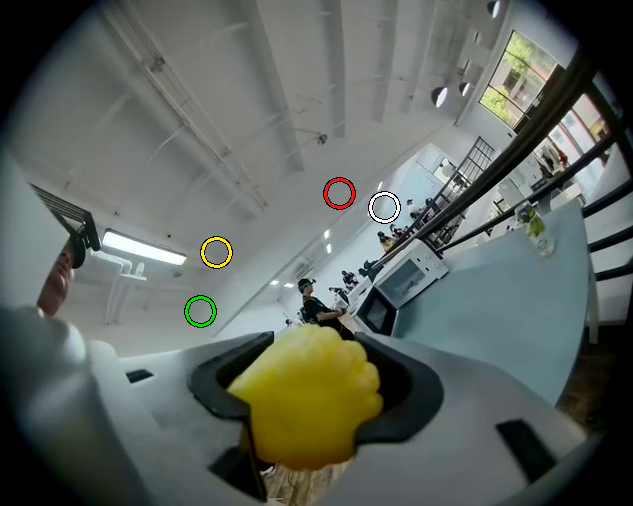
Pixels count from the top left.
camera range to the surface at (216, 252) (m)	2.90
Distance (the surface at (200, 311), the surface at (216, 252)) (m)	1.52
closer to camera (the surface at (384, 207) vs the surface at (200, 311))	surface at (200, 311)
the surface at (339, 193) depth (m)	3.01
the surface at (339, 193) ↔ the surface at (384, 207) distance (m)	3.81
